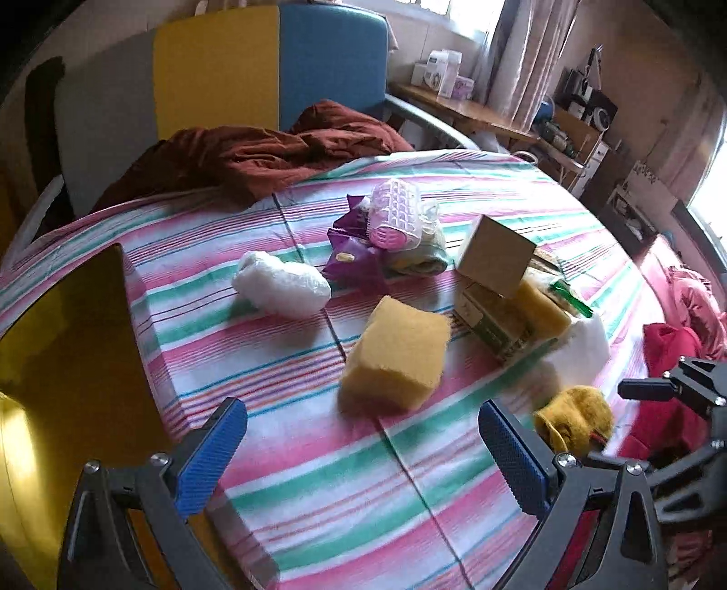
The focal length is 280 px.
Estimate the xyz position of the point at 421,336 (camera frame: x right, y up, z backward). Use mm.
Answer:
(39, -12, -180)

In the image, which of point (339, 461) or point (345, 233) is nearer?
point (339, 461)

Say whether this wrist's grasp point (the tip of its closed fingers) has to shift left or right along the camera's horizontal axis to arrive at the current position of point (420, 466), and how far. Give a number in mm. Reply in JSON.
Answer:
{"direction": "right", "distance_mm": 38}

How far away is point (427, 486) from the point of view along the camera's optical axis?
15.4 cm

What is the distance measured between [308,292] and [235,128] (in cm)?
25.7

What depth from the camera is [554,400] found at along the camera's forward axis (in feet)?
0.57

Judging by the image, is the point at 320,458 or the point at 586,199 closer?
the point at 320,458

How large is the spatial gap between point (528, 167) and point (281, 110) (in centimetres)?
72.6

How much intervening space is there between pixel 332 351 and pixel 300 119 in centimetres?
61.5

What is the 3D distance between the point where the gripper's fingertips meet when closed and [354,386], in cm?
4.3

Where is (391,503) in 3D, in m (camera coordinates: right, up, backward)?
(0.018, -0.116, -0.145)

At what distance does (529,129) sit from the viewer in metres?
1.13

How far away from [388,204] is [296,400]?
173 mm

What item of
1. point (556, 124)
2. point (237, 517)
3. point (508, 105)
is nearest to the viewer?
point (237, 517)

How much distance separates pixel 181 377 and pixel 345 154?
339 mm

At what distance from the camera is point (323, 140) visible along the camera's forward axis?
0.32 metres

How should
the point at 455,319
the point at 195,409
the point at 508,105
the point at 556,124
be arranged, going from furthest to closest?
the point at 556,124, the point at 508,105, the point at 455,319, the point at 195,409

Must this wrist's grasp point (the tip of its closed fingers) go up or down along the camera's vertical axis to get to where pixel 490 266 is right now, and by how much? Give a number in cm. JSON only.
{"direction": "up", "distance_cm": 7.4}

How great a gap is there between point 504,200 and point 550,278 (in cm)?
27.6

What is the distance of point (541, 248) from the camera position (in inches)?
13.74

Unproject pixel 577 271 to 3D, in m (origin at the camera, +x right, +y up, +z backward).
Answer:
(0.341, 0.073, -0.340)

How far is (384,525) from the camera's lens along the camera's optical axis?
0.14 m

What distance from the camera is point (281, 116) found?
0.66 m

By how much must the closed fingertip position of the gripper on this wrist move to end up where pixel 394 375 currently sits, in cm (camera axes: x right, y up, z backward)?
(1.9, 0.1, -3.0)

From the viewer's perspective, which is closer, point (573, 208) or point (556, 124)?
point (573, 208)

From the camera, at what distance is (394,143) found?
21.16 inches

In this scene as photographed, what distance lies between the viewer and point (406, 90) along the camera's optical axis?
86.9 cm
